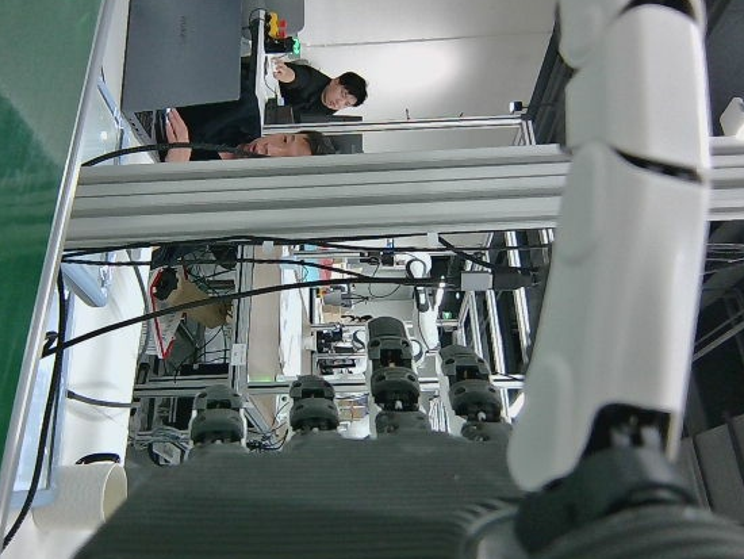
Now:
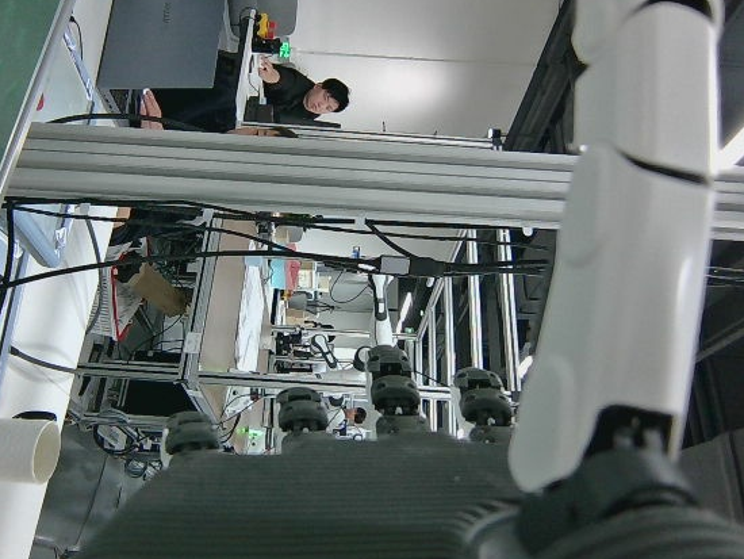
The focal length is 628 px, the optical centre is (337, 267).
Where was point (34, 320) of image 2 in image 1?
[86, 358]
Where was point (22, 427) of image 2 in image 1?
[87, 472]
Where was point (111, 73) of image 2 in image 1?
[134, 96]
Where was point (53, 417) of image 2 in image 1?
[116, 458]
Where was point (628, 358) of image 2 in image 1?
on the gripper
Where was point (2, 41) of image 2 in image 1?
[37, 95]
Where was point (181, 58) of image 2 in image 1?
[204, 73]
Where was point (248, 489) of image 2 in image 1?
on the gripper
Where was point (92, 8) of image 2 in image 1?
[108, 32]
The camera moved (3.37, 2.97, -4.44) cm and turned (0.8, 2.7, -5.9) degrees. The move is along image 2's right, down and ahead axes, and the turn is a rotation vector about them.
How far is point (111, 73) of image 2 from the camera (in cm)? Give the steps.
Match in image 1: (134, 96)
Lens distortion: small
With the camera's turn undone = (134, 96) rotated by (-0.8, -2.7, 5.9) degrees = (120, 81)
Shift in x = 120 − 111 = 9 px, too small to triangulate
Depth ≈ 118.4 cm
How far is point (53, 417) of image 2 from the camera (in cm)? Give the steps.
Match in image 1: (116, 458)
Lens distortion: small
With the camera's turn undone = (116, 458) rotated by (-0.8, -2.7, 5.9) degrees = (62, 445)
Shift in y = 445 − 417 = 28 px
Pixels from centre = 445 − 267 = 178 px
Depth = (focal length × move down − pixels from centre × move ahead) / shift = (628 × 2.97 − 178 × (-4.44)) / 28 = (1865.16 − (-790.32)) / 28 = 2655.48 / 28 = 94.8 cm
